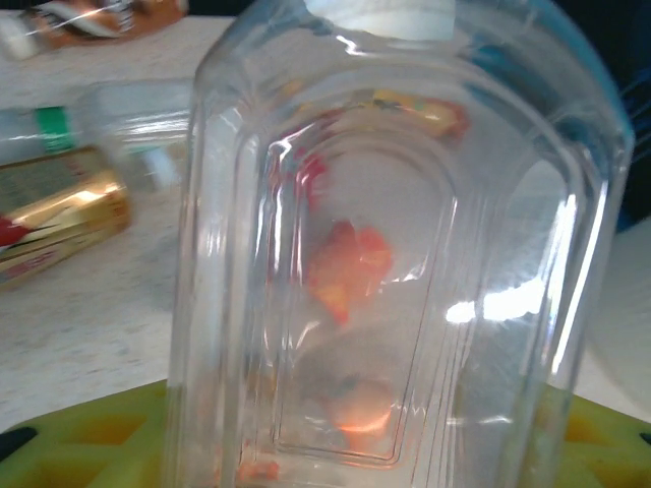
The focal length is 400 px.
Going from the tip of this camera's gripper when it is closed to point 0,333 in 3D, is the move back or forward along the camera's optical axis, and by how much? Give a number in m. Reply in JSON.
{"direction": "forward", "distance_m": 0.157}

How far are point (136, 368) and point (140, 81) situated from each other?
0.734ft

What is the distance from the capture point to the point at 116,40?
37.7 cm

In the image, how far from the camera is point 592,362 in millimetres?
429

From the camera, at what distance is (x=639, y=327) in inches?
15.41

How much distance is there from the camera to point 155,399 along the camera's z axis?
7.2cm

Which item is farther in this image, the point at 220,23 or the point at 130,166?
the point at 220,23

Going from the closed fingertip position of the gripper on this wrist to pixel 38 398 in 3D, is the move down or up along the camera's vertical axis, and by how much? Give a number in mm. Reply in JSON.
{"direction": "down", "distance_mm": 61}

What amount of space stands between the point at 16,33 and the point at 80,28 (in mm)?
48

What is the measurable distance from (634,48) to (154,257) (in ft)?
2.265

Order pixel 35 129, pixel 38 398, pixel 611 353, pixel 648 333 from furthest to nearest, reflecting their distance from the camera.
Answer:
pixel 611 353 > pixel 648 333 > pixel 35 129 > pixel 38 398

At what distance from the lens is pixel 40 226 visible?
23.3 centimetres

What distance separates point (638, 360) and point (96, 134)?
0.536 metres

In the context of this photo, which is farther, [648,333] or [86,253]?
[648,333]

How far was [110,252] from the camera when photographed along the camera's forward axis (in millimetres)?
298

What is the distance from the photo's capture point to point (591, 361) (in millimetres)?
429

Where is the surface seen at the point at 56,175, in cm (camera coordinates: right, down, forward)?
(-16.8, -4.3, 24.5)

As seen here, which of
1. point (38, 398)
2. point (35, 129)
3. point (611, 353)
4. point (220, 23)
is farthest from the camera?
point (220, 23)

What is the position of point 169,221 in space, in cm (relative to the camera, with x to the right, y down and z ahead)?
(-13.0, -1.9, 32.8)

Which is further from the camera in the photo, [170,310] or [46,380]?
[170,310]

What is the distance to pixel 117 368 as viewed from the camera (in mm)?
265

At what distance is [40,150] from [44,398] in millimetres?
167

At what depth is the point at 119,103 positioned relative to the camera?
0.299 m

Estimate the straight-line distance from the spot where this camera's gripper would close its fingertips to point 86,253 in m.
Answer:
0.269

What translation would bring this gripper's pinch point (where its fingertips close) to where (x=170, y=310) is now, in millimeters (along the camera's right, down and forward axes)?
(-117, 16, 202)

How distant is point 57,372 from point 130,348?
4.4cm

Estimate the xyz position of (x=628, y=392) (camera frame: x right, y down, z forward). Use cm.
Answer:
(32.4, 16.0, 41.9)
